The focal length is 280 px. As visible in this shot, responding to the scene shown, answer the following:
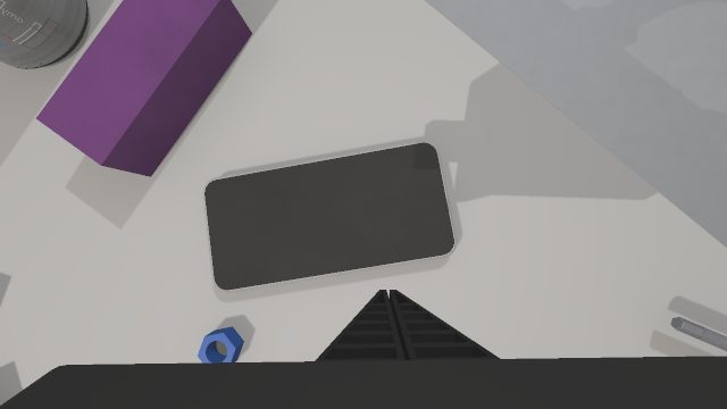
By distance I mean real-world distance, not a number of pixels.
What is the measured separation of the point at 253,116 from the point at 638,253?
0.24 meters

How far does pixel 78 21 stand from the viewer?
180 millimetres

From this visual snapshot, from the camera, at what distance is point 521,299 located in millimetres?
158

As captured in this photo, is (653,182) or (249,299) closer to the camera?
(249,299)

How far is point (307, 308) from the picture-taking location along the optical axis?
6.47 inches

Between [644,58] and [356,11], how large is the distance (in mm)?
1295

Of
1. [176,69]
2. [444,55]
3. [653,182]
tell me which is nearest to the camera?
[176,69]

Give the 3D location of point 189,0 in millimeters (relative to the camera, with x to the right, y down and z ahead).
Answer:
(-94, -110, 150)

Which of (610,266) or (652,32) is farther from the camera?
(652,32)

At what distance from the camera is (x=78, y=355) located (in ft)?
0.56

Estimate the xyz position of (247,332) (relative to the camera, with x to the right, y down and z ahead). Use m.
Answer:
(-0.069, 0.076, 0.165)

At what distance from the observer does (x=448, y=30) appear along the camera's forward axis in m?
0.17

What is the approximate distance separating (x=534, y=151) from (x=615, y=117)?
1110 millimetres

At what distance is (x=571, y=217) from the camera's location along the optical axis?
6.32 inches

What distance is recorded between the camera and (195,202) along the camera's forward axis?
0.17 metres

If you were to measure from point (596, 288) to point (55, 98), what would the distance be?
314 mm

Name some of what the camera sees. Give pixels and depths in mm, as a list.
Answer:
- nut (211, 347): 161 mm
- block (145, 80): 148 mm

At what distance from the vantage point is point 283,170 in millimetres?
164
